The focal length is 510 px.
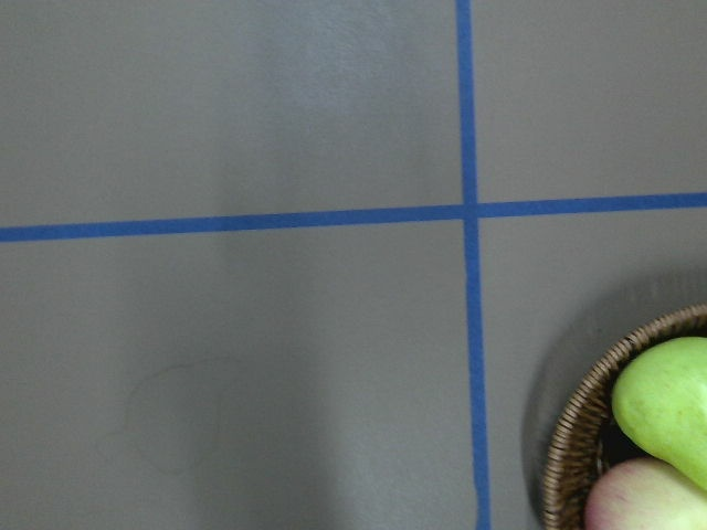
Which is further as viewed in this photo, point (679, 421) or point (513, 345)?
point (513, 345)

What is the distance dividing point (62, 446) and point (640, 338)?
36.8cm

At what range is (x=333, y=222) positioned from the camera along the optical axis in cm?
34.1

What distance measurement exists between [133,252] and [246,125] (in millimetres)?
114

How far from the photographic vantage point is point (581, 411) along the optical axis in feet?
0.98

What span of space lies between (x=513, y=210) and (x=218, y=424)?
9.53 inches

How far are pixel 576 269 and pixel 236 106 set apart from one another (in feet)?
0.83

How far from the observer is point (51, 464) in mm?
333

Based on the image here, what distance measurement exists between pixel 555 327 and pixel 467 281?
6.5cm

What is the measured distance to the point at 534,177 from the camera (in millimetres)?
342

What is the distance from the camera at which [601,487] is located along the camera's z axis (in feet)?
0.96

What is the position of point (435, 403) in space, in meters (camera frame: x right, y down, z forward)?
(0.054, 0.093, 0.337)

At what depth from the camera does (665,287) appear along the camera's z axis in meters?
0.34

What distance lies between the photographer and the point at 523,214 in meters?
0.34

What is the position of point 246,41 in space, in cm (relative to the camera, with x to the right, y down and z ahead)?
(-7.2, -15.1, 34.5)

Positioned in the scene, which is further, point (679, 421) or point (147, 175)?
point (147, 175)

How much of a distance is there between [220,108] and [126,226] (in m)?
0.10

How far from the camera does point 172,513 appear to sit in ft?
1.09

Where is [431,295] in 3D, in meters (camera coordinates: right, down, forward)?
(0.052, 0.021, 0.339)

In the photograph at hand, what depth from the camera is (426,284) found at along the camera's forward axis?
0.34 metres

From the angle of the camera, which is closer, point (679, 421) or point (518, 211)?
point (679, 421)
